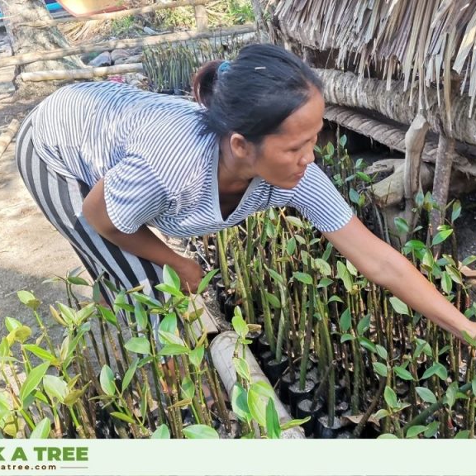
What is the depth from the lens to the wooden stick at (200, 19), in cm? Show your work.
Opposite edges: (199, 4), (202, 30)
Actual span parallel to the image plane ~ 36.6 cm
Apparent span = sqrt((202 - 199)**2 + (30 - 4)**2) = 26 px
Focal length ~ 590 px
Depth = focal length * actual span / apparent span = 590 * 36.6 / 26 = 830.5 cm
